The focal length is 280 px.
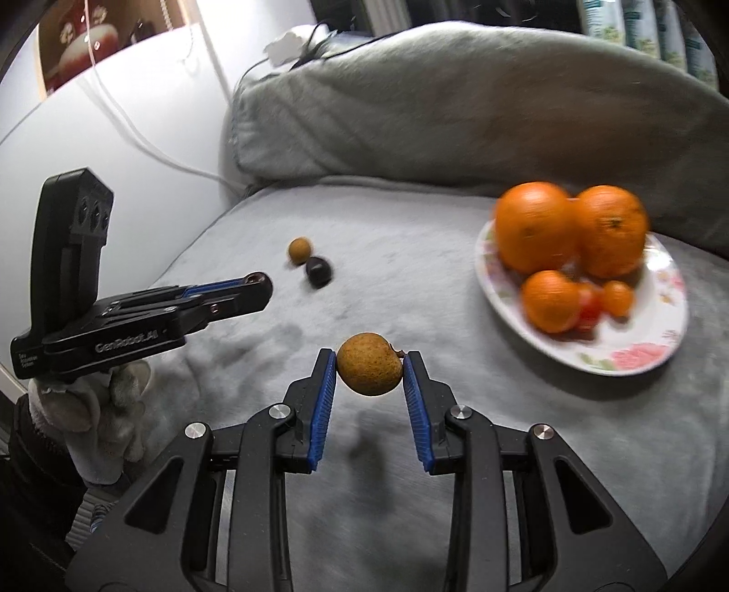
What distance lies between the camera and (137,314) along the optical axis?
0.106m

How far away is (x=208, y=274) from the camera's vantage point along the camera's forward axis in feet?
1.040

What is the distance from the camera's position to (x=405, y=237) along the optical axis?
0.268 metres

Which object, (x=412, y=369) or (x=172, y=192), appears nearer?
(x=412, y=369)

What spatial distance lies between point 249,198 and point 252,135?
11.5cm

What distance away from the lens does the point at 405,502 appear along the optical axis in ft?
0.360

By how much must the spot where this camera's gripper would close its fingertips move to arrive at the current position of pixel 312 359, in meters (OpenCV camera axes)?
(-0.039, 0.015, 0.064)

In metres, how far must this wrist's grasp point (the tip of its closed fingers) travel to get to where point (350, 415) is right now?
0.048

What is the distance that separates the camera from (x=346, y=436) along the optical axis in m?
0.145

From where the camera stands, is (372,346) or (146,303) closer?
(372,346)

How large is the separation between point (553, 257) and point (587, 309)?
40 millimetres

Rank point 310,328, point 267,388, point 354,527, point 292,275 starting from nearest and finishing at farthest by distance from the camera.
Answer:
1. point 354,527
2. point 267,388
3. point 310,328
4. point 292,275

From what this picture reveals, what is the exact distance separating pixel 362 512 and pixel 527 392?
0.113 m

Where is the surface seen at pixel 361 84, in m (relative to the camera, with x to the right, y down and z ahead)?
(-0.006, -0.228, 0.257)

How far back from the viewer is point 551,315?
0.126 m

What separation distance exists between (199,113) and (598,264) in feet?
1.885

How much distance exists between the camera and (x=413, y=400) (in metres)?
0.092

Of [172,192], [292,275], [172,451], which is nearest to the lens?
[172,451]

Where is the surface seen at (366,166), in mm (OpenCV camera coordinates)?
(1, -163, 355)

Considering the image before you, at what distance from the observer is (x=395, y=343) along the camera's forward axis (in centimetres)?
18.7

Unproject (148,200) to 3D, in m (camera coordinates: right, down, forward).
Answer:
(-0.345, -0.139, 0.331)

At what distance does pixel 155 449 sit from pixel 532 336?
28.7cm

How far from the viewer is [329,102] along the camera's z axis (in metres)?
0.296

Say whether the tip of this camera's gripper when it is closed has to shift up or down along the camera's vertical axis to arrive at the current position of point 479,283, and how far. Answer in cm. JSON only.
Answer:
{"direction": "up", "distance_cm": 3.9}

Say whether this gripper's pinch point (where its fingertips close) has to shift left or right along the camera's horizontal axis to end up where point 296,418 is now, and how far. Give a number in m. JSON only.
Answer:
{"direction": "left", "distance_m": 0.022}

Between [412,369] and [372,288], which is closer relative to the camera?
[412,369]

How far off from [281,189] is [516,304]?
416mm
